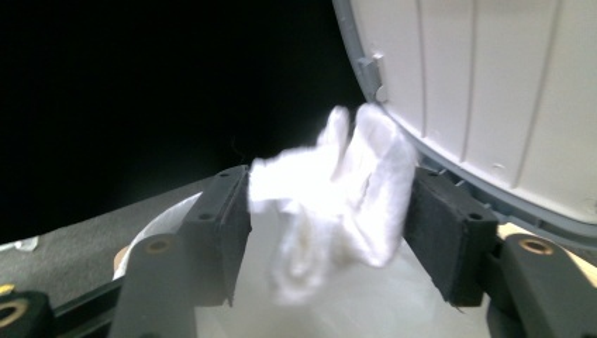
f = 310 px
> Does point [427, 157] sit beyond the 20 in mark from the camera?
nope
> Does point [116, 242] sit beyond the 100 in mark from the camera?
nope
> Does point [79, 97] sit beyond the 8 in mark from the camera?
yep
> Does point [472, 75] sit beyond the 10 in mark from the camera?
nope
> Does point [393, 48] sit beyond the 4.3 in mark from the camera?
yep
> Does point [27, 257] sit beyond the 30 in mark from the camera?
yep
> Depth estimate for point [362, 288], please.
15.6 in
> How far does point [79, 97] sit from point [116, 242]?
36.5 in
